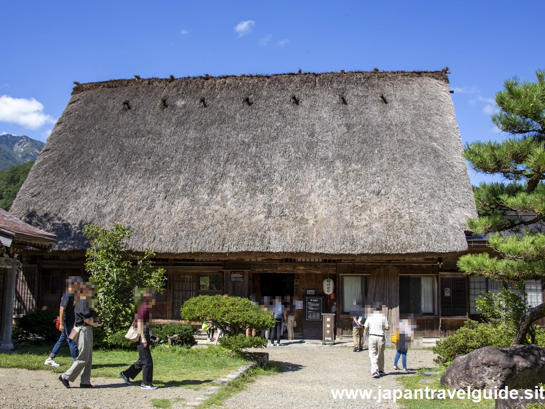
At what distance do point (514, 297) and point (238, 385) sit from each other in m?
5.54

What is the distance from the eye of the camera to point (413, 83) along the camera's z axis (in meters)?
18.4

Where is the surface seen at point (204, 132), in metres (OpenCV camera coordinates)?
(-2.43, -2.61, 17.30)

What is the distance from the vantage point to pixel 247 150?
1641 cm

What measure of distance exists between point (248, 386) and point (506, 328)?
5344 mm

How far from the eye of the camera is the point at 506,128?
860 cm

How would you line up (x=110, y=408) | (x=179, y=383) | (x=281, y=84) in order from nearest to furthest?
(x=110, y=408)
(x=179, y=383)
(x=281, y=84)

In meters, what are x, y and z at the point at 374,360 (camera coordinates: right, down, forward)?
(2.07, 3.19, 9.87)

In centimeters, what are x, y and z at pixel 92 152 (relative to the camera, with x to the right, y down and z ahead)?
(-644, -185, 1713)

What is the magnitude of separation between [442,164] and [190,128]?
28.9ft

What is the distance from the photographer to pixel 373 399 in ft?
26.4

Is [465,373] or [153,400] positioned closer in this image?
[153,400]

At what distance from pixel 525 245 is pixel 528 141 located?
1868 millimetres

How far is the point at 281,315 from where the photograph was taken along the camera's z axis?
555 inches

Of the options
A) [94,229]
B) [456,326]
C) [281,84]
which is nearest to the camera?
[94,229]

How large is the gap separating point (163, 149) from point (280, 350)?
318 inches

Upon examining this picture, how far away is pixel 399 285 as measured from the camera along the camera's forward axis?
14334 millimetres

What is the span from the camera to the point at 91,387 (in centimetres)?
739

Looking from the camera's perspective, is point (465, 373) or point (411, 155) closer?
point (465, 373)

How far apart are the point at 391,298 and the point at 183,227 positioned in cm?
642

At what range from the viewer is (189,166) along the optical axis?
16.2 m

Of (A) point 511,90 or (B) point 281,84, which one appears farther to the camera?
(B) point 281,84

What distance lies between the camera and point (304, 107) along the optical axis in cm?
1782
